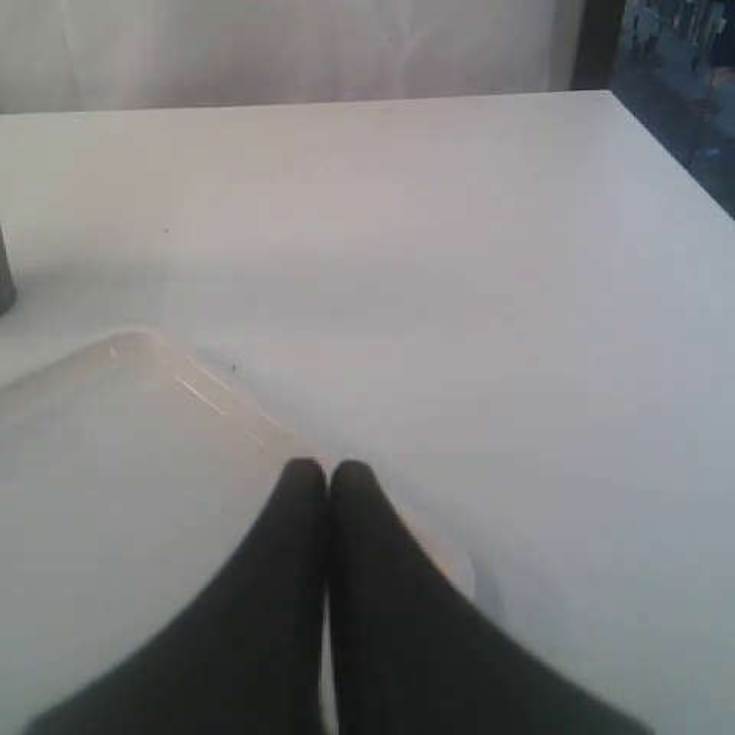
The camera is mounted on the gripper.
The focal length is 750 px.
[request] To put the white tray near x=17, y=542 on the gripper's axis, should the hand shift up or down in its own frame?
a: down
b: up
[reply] a
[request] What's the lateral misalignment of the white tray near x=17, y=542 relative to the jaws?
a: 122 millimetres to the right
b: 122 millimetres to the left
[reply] b
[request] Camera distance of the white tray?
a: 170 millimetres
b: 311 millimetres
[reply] b
